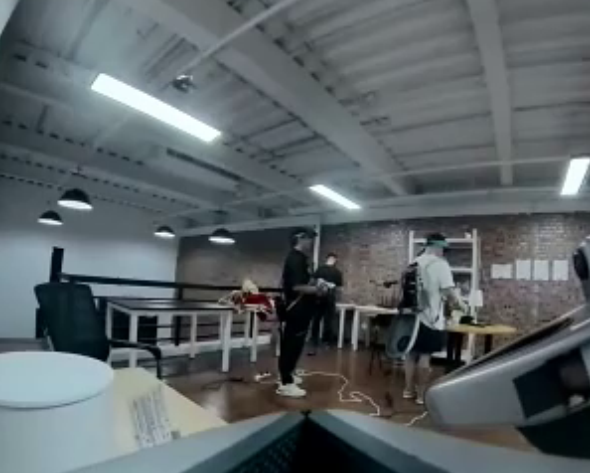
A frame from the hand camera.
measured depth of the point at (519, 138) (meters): 2.97
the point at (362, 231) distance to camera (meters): 5.37
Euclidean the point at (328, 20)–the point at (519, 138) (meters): 2.63
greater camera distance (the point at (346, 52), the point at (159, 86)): point at (159, 86)
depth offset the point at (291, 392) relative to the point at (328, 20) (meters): 0.60
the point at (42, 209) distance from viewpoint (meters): 4.25
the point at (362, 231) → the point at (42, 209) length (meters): 5.64
